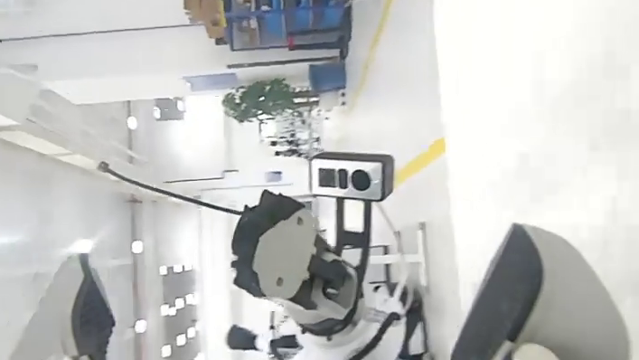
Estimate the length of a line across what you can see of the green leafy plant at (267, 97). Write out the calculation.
Actual size ~ 112.6 cm
Opposite edges: (225, 108), (297, 91)
Size in the image = sqrt((297 - 225)**2 + (108 - 91)**2) = 74 px
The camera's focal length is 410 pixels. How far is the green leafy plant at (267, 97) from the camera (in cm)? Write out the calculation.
Distance from the camera = focal length * actual size / size in the image = 410 * 112.6 / 74 = 623.9 cm
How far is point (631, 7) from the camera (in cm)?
23.9
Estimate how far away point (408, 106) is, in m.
3.083
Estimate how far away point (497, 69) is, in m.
0.398
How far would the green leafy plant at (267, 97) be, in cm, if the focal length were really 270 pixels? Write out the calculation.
Distance from the camera = focal length * actual size / size in the image = 270 * 112.6 / 74 = 410.8 cm
